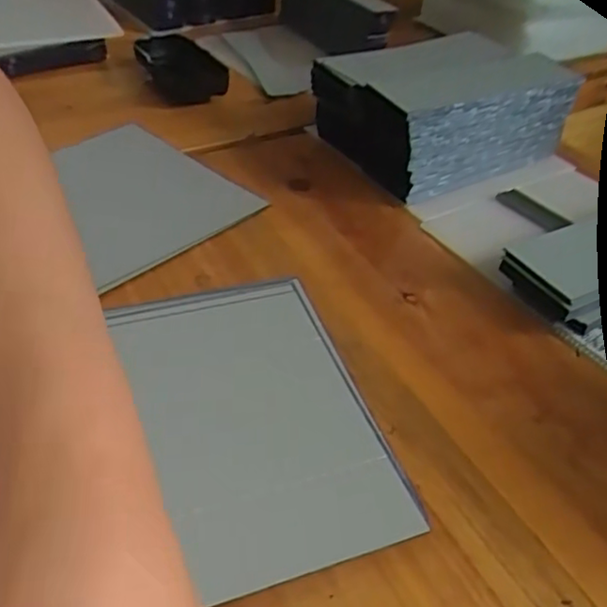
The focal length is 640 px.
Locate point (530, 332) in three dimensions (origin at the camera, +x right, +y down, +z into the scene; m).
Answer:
(0.129, 0.016, 0.362)

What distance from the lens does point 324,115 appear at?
1.651 ft

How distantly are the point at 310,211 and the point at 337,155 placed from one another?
9.0cm

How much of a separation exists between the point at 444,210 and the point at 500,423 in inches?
7.41

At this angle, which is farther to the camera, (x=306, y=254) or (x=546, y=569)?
(x=306, y=254)

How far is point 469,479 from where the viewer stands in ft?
0.947

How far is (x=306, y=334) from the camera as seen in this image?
0.357 m

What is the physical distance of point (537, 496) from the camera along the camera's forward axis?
0.285m

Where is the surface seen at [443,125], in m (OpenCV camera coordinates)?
(0.094, -0.119, 0.426)

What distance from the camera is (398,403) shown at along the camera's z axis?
32.1cm

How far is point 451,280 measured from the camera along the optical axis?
1.298 feet

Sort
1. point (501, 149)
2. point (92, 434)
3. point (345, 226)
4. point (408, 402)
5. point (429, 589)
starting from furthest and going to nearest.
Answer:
point (501, 149)
point (345, 226)
point (408, 402)
point (429, 589)
point (92, 434)

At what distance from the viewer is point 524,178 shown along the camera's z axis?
0.483 m

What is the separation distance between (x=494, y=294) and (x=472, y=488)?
0.140 m

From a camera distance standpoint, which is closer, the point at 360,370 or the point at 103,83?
the point at 360,370

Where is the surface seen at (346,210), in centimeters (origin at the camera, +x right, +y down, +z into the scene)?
(3.0, -6.4, 43.9)

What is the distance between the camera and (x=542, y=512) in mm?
279

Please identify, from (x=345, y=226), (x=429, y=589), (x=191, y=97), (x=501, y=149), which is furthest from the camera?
(x=191, y=97)

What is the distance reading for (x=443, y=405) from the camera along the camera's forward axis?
1.055 ft

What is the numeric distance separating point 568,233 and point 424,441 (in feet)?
0.578

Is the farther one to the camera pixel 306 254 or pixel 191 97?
pixel 191 97

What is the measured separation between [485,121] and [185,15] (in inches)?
15.34

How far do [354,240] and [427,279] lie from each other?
5.4 centimetres
